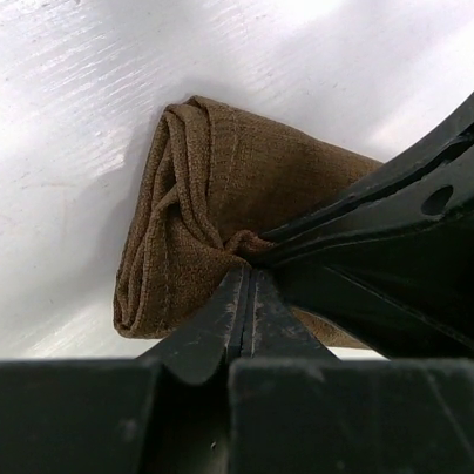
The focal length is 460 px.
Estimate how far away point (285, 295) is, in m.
0.147
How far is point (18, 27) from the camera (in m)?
0.125
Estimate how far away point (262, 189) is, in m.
0.163
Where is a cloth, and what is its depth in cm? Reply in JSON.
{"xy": [228, 174], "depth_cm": 15.2}
